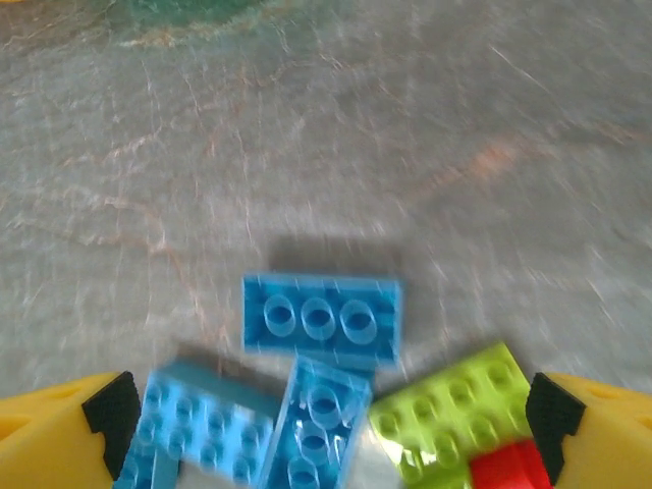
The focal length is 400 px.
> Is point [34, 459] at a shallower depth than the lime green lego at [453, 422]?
yep
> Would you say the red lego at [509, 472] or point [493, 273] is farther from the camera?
point [493, 273]
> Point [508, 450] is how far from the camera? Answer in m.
0.146 m
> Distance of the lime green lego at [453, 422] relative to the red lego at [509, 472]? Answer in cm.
2.5 cm
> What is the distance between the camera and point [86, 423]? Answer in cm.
7.6 cm
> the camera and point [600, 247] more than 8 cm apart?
yep
